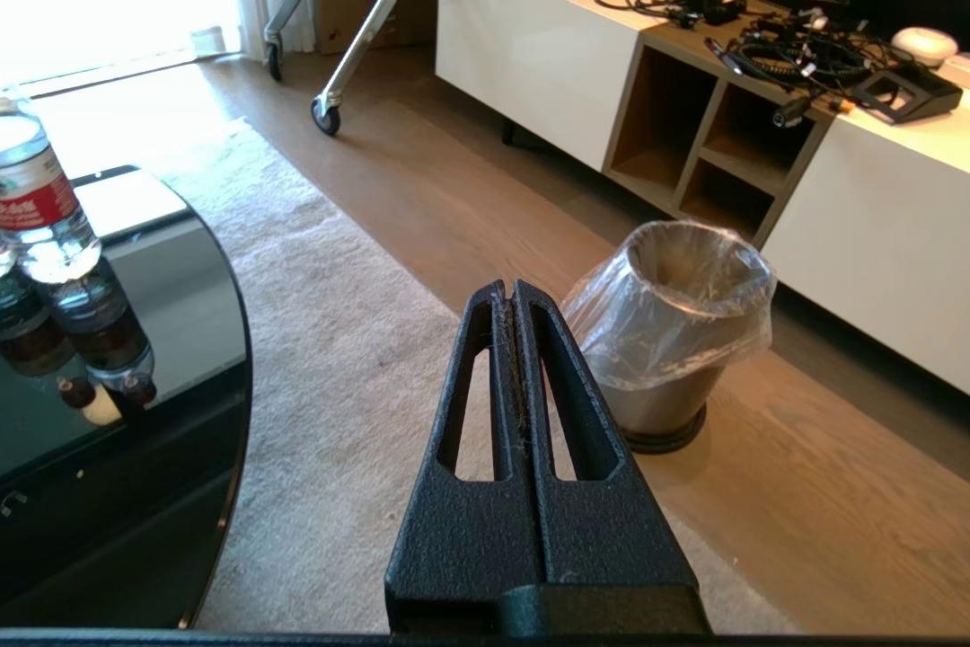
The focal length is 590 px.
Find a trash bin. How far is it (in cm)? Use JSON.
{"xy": [674, 332], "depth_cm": 73.7}
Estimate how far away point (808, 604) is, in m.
0.793
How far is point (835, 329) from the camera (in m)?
1.147
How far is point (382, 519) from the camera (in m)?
0.841
